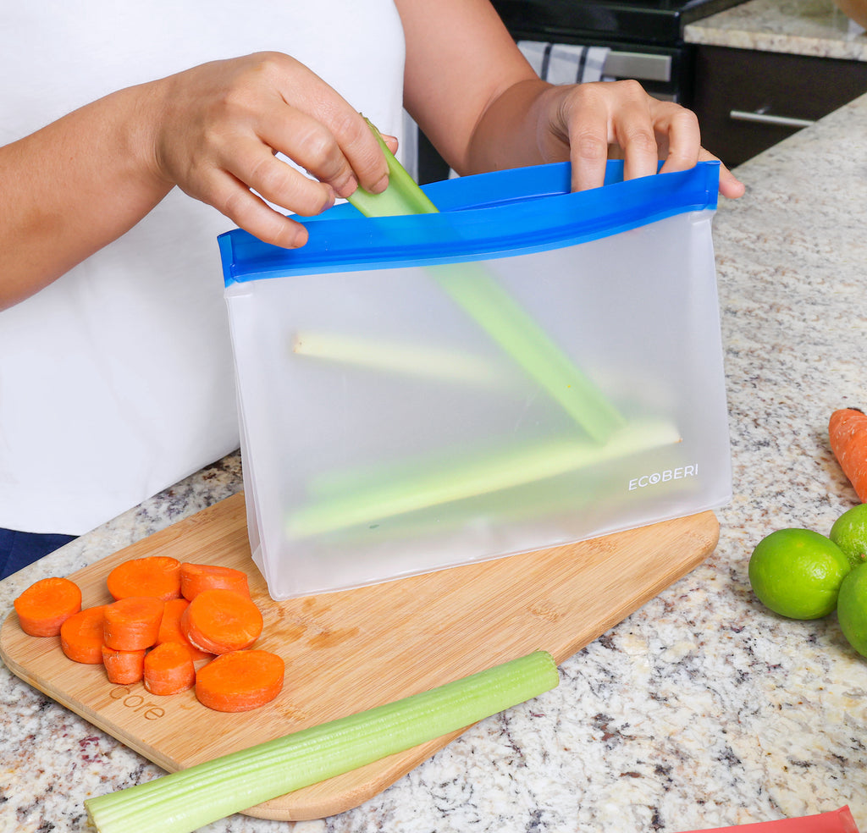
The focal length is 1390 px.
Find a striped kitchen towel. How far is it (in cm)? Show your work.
Location: (566, 62)
Edges: (517, 46), (604, 68)
Size in the image = √((604 - 517)² + (68 - 46)²) = 90 px
Real size ≈ 12.5 cm
Distance = focal length × real size / size in the image = 1390 × 12.5 / 90 = 193.1 cm
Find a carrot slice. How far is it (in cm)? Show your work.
Location: (240, 681)
Edges: (196, 691), (285, 669)
Size in the image = √((285 - 196)² + (691 - 669)²) = 92 px
Real size ≈ 4.3 cm
Distance = focal length × real size / size in the image = 1390 × 4.3 / 92 = 65.0 cm
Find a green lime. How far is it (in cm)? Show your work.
Location: (797, 573)
Edges: (750, 559), (839, 584)
Size in the image = √((839 - 750)² + (584 - 559)²) = 92 px
Real size ≈ 4.5 cm
Distance = focal length × real size / size in the image = 1390 × 4.5 / 92 = 68.0 cm
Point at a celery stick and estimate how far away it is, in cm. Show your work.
Location: (472, 479)
Edges: (285, 528), (674, 431)
Size in the image = √((674 - 285)² + (528 - 431)²) = 401 px
Real size ≈ 20.9 cm
Distance = focal length × real size / size in the image = 1390 × 20.9 / 401 = 72.4 cm
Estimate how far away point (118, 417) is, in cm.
82.1
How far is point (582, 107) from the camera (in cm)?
76.2
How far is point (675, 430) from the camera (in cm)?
76.0
